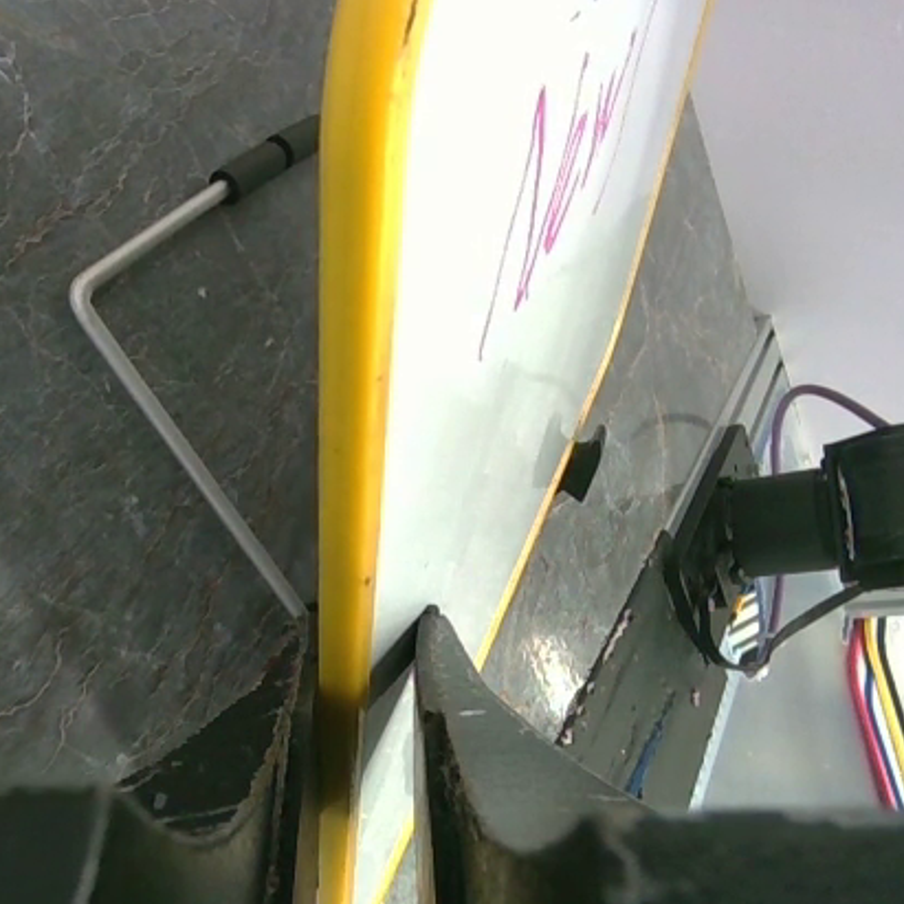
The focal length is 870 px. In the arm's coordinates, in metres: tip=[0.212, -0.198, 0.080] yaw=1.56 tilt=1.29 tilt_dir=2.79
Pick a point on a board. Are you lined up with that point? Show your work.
Board: pixel (502, 126)
Going straight down, the gripper lands at: (116, 668)
Offset right in the picture ≈ -0.039 m, after correcting for the viewing angle (in raw pixels, the point is right of the landing spot)
Offset up in the picture ≈ 0.051 m
Picture right, in the arm's axes = (cos(yaw), sin(yaw)) = (cos(1.56), sin(1.56)) = (0.011, 1.000)
Picture up, in the arm's axes = (-sin(yaw), cos(yaw)) = (-1.000, 0.011)
Move = offset right * picture right + offset up * picture up = -0.039 * (0.011, 1.000) + 0.051 * (-1.000, 0.011) = (-0.051, -0.038) m
Goal = tip + move = (0.212, -0.198) + (-0.051, -0.038) = (0.161, -0.236) m
Length of the move = sqrt((-0.051)^2 + (-0.038)^2) = 0.064 m
Lined up (within 0.02 m)? 0.064 >= 0.02, so no
